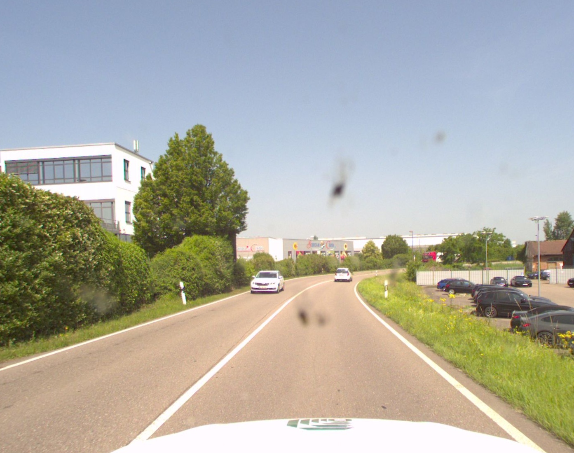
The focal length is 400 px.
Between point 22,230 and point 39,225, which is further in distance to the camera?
point 39,225

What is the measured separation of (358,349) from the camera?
24.2 feet

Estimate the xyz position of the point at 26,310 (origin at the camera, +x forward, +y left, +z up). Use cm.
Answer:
(846, 532, -173)

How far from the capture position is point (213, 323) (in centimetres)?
1180

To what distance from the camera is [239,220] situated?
27558 mm

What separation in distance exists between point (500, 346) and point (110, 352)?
7068 mm

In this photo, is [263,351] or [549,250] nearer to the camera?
[263,351]

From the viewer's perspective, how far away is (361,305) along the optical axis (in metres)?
16.5

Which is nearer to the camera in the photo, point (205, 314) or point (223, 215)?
point (205, 314)

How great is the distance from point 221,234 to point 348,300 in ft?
34.1

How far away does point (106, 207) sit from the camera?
39.8m

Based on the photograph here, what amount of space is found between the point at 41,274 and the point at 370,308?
10.9 metres

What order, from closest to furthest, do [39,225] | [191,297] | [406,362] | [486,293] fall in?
[406,362] → [39,225] → [191,297] → [486,293]

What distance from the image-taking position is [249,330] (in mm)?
10020

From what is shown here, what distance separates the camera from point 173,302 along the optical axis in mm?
17140

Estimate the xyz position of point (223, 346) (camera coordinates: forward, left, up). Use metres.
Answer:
(8.01, 1.27, -2.41)

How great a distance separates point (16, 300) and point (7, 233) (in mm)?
1326

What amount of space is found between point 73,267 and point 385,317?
28.9 feet

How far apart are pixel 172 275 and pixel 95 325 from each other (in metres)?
7.93

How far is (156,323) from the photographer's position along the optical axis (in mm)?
11775

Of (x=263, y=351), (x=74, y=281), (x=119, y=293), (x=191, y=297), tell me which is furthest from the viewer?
(x=191, y=297)

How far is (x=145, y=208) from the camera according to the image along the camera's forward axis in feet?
81.8

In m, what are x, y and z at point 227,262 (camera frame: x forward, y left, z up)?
(25.17, 3.69, -2.29)
